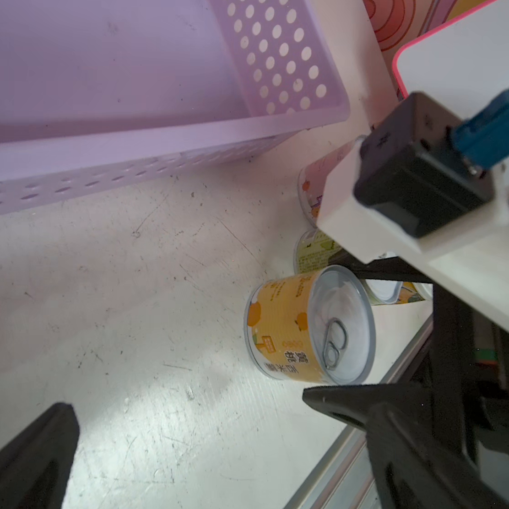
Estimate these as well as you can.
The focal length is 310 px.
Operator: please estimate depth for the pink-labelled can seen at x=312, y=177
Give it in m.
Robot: 0.297 m
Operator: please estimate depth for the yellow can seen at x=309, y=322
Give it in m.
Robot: 0.187 m
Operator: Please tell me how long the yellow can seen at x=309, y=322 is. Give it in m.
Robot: 0.094 m
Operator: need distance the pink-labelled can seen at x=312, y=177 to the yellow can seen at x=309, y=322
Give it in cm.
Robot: 15.7 cm
